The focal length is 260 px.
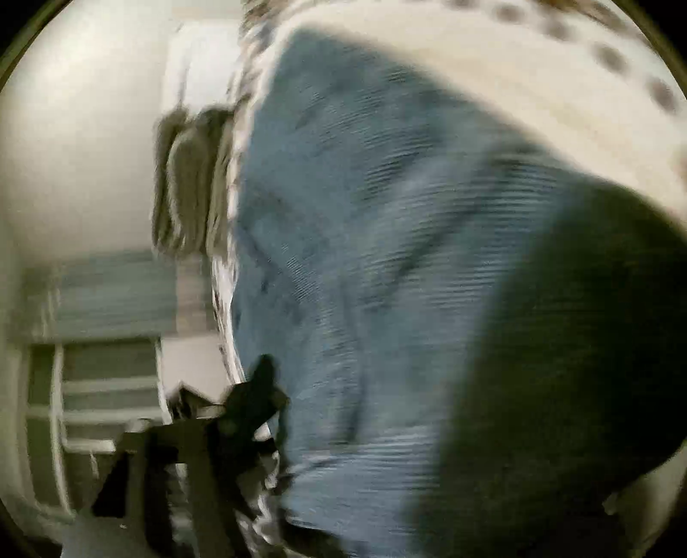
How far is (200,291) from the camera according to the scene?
2050mm

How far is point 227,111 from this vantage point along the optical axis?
0.36 metres

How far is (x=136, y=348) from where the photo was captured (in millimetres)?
1627

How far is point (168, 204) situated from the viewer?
0.39m

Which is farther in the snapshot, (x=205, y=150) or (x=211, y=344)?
(x=211, y=344)

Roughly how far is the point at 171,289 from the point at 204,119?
2.04 metres

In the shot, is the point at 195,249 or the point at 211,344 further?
the point at 211,344

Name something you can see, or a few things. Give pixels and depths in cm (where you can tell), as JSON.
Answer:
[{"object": "white rack", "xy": [94, 386]}, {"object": "jeans", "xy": [365, 257]}, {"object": "grey rolled towel", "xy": [189, 180], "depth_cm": 37.3}]

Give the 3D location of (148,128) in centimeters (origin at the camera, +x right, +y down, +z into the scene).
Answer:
(-140.4, -116.0, 125.2)

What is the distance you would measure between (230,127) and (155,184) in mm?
164

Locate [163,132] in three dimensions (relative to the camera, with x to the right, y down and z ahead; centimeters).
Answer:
(-30.2, -26.5, 31.0)

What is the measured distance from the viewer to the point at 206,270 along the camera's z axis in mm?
2208

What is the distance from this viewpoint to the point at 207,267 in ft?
7.28

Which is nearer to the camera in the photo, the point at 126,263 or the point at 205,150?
the point at 205,150

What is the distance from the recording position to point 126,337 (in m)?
1.52

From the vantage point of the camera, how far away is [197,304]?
6.404 ft

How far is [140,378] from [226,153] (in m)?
2.00

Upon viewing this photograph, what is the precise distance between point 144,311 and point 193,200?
1.89m
